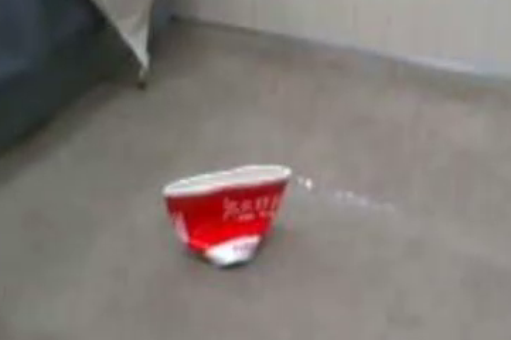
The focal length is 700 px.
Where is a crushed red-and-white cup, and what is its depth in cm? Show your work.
Position in the image: (222, 213)
Edge pixels: (176, 228), (279, 207)
Span in the image = sqrt((279 - 176)**2 + (228 - 207)**2) = 105 px
Real span ~ 12.8 cm
Distance from the camera = focal length * real span / span in the image = 700 * 12.8 / 105 = 85.3 cm
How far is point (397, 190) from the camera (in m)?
0.97
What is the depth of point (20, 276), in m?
0.85
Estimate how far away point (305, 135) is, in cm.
109.8
